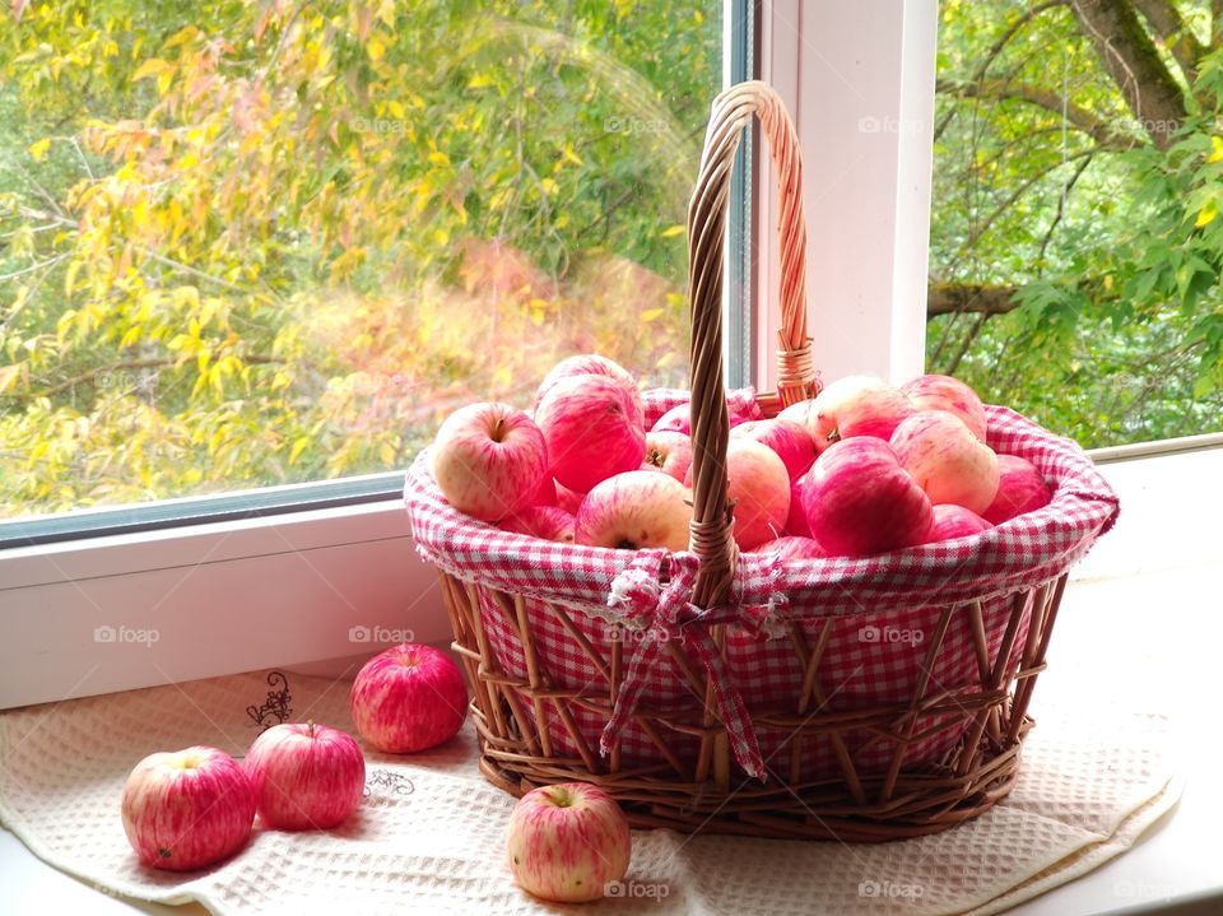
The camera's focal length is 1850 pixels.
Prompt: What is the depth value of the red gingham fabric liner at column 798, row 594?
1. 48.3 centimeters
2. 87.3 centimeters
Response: 2

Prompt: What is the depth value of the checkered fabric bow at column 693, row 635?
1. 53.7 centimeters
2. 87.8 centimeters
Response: 2

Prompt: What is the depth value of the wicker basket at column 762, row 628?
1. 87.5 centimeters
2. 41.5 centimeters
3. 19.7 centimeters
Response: 1

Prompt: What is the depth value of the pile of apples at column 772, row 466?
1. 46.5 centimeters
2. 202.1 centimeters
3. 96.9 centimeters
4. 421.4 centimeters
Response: 3

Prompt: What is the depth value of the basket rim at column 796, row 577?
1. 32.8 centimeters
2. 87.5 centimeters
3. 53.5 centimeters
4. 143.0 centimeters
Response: 2

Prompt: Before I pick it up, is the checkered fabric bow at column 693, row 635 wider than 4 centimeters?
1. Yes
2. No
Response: 1

